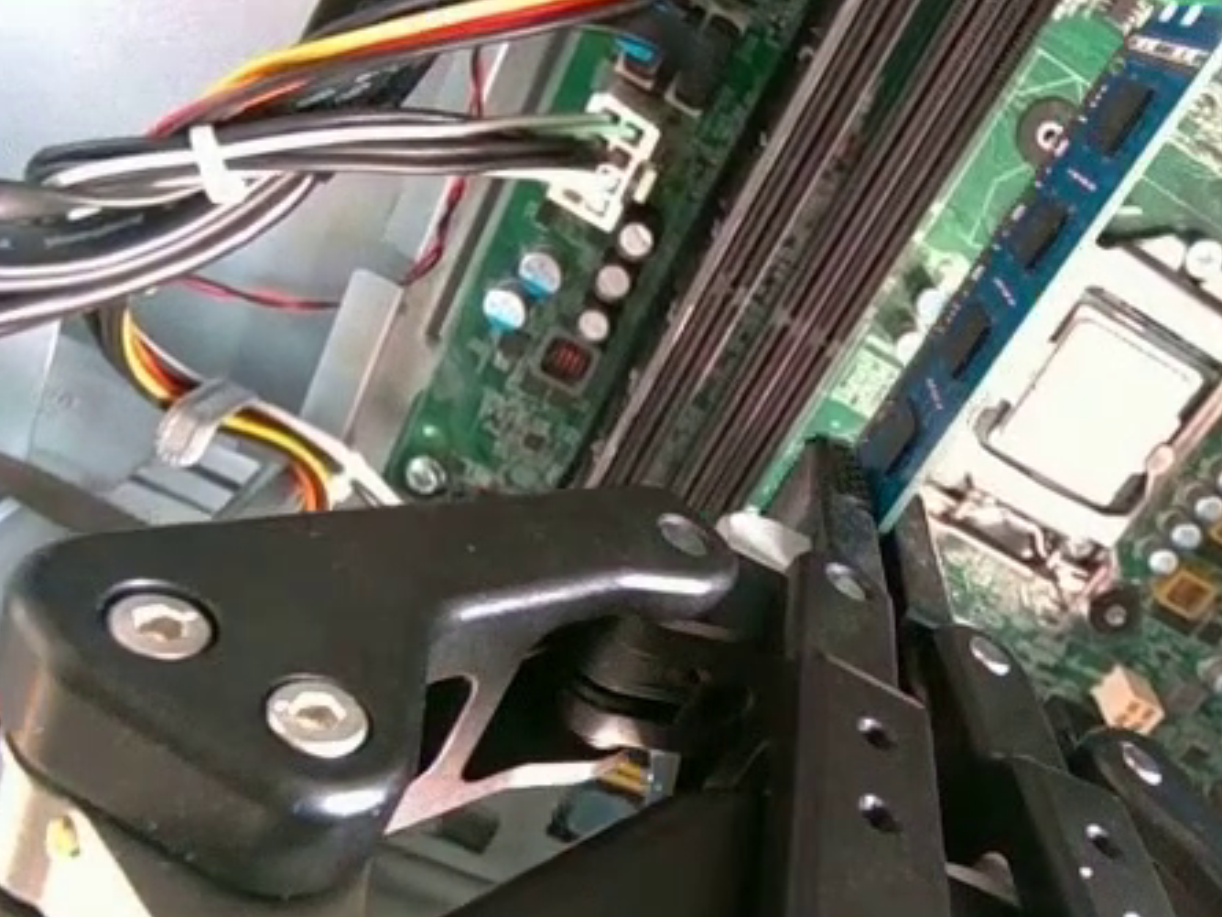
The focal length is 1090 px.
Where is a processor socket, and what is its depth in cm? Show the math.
Position in the image: (1102, 393)
Edges: (1022, 513), (1186, 280)
Size in pixels = sqrt((1186 - 1022)^2 + (513 - 280)^2) = 285 px
Actual size: about 5.5 cm
Distance from the camera = focal length * actual size / size in pixels = 1090 * 5.5 / 285 = 21.0 cm
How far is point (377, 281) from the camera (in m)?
0.211
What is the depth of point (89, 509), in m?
0.161
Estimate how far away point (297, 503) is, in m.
0.205
